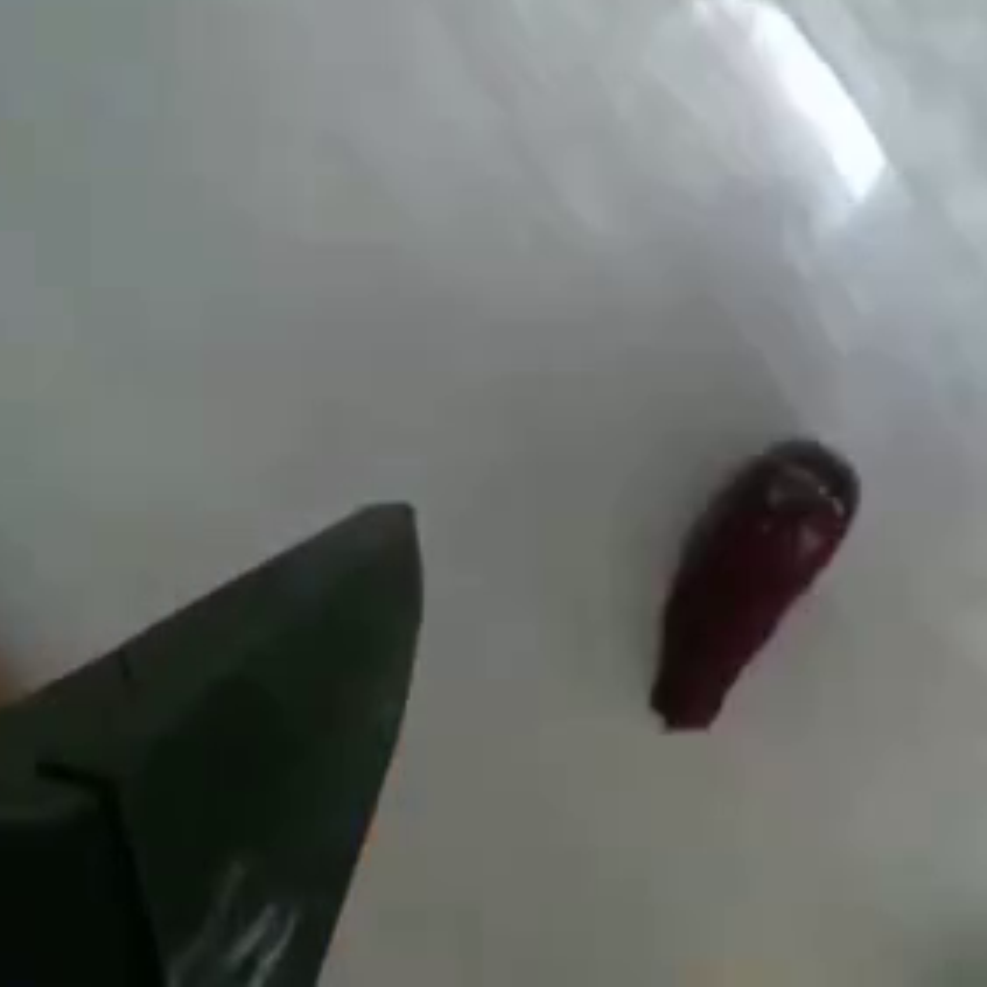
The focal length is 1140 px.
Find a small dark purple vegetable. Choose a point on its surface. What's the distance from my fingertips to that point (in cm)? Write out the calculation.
Where the fingertips would meet: at (773, 559), depth ≈ 10.9 cm
Small dark purple vegetable: at (754, 579), depth ≈ 19.5 cm
Forward = object depth − fingertip depth = 19.5 − 10.9 = 8.6 cm
Right of the fingertips ≈ 0.5 cm
Down from the fingertips ≈ 1.8 cm
Distance = √(forward² + right² + down²) = √(8.6² + 0.5² + 1.8²) = 8.8 cm
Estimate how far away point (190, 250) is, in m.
0.209
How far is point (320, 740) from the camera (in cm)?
8.3
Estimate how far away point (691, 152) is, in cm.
20.4
